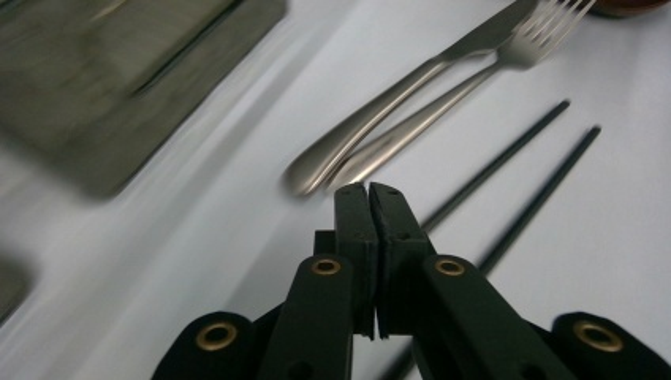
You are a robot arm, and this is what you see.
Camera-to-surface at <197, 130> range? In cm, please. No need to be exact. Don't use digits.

sixteen centimetres

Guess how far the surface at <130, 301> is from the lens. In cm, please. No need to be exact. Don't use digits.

twelve centimetres

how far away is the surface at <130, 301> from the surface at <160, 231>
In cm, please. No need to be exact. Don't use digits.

three centimetres

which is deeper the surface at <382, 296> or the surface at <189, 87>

the surface at <189, 87>

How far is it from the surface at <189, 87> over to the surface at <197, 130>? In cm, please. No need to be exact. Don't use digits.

two centimetres

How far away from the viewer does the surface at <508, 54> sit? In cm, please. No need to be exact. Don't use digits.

nineteen centimetres

